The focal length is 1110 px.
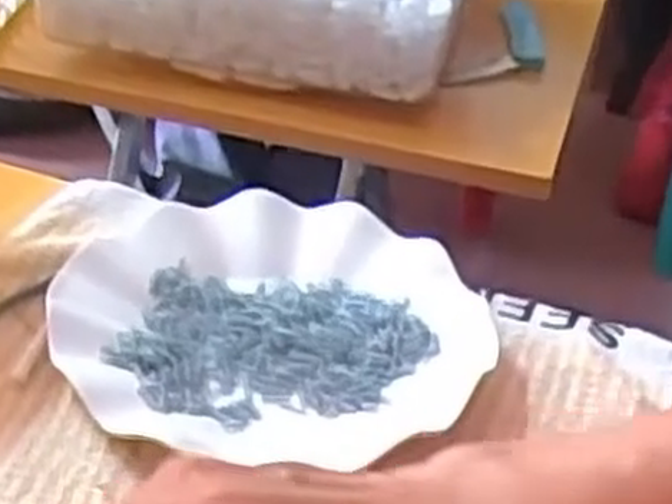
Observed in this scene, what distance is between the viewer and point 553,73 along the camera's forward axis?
772 millimetres

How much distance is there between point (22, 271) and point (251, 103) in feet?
0.73

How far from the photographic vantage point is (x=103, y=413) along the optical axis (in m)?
0.42

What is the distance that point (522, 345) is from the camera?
1.683ft

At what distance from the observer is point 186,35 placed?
693mm

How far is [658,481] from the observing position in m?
0.33

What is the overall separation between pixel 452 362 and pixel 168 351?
12.1cm

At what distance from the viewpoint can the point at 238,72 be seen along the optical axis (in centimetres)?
70.1

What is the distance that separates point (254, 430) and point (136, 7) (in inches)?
13.43

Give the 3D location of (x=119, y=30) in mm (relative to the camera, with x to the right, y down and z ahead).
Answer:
(-137, -139, 701)

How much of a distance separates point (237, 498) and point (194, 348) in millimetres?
224

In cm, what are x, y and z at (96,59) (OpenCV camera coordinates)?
(-15.3, -12.2, 70.9)

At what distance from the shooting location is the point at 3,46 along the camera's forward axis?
0.76m

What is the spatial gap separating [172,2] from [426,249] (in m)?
0.26

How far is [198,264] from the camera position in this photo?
52.8 cm

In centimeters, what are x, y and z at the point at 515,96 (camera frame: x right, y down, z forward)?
(11.6, -10.1, 74.3)

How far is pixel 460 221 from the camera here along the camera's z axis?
1.46 m
